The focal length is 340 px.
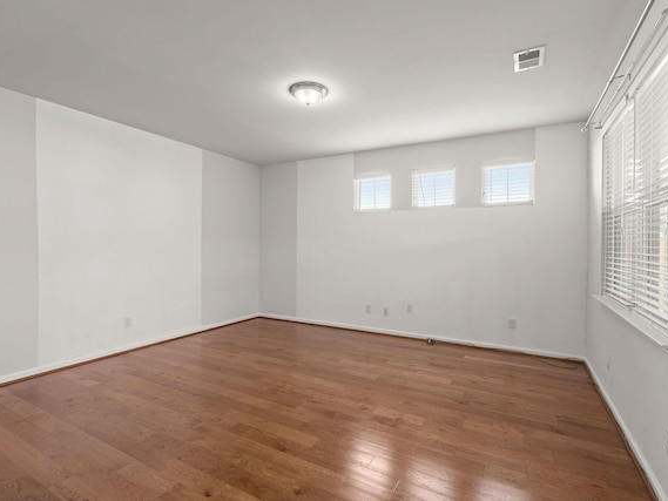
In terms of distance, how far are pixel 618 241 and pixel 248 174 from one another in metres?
5.12

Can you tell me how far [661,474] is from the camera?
5.61ft

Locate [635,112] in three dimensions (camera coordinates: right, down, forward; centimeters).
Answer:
(201, -92, 225)

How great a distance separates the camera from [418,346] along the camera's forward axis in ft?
14.2

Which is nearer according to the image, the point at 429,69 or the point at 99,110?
the point at 429,69

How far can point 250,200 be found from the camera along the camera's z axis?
19.6 feet

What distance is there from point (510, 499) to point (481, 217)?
3283 millimetres

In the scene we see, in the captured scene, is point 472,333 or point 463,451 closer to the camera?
point 463,451

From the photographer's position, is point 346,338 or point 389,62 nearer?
point 389,62

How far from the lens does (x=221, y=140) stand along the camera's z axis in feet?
15.1

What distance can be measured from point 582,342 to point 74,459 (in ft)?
15.5

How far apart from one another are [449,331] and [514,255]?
1287 millimetres

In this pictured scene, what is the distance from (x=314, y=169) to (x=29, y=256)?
379cm

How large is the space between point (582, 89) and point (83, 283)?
5342 mm

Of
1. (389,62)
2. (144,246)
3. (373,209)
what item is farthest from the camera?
(373,209)

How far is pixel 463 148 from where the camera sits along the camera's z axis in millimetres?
4441

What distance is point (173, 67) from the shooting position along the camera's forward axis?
106 inches

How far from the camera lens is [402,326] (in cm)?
484

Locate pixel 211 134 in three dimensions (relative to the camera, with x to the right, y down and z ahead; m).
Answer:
(-1.58, -1.51, 4.36)

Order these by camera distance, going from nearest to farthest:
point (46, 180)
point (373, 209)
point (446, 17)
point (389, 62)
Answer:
point (446, 17) → point (389, 62) → point (46, 180) → point (373, 209)

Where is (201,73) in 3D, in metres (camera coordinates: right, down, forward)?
(-1.10, -1.47, 2.79)

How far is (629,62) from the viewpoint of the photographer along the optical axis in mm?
2375

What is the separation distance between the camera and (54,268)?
11.3ft
